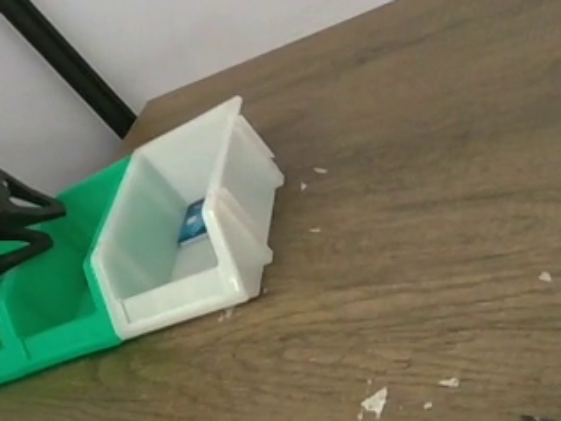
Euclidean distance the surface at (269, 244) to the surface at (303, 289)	3 inches
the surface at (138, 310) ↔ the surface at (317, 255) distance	5 inches
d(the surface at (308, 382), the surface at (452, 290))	4 inches
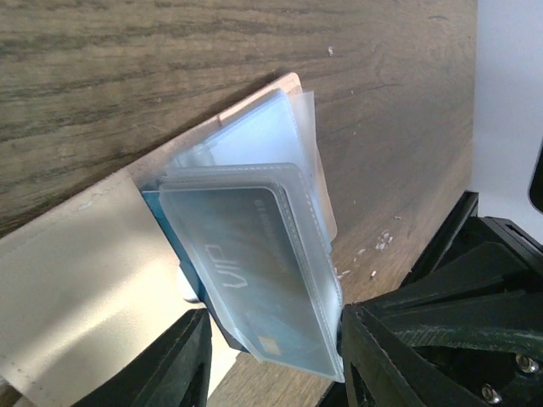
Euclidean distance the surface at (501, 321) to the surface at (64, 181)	6 inches
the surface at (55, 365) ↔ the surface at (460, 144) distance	21 inches
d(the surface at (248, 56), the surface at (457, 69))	16 inches
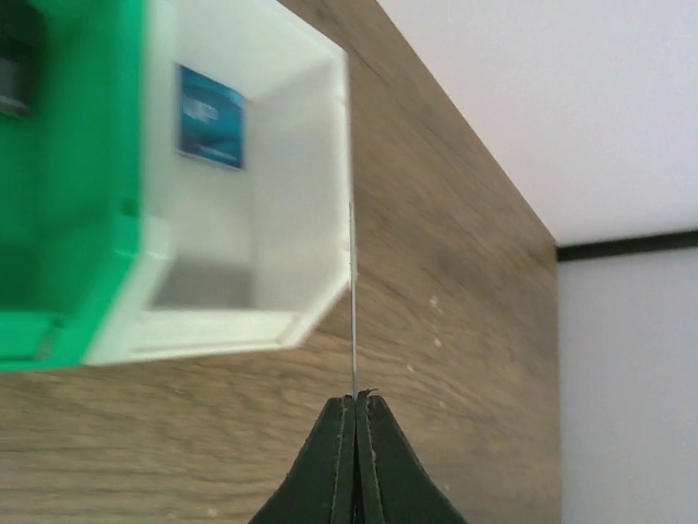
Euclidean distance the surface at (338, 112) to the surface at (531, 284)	24 inches
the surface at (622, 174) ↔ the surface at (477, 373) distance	16 inches
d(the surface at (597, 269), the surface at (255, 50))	35 inches
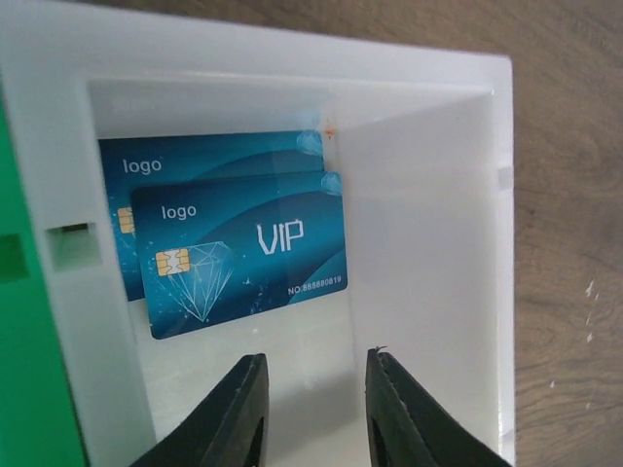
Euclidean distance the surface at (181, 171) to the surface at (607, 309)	15 inches
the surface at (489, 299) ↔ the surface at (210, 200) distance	4 inches
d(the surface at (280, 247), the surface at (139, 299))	2 inches
